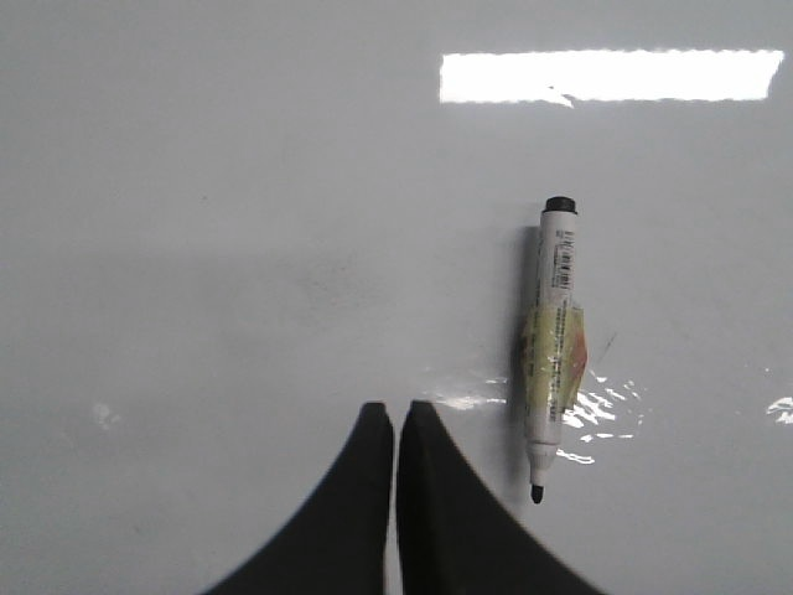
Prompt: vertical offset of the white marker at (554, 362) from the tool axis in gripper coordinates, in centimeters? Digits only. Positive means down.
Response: 5.1

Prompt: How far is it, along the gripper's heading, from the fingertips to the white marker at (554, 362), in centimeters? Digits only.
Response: 12.4

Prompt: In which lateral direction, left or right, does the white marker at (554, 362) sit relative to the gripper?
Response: right

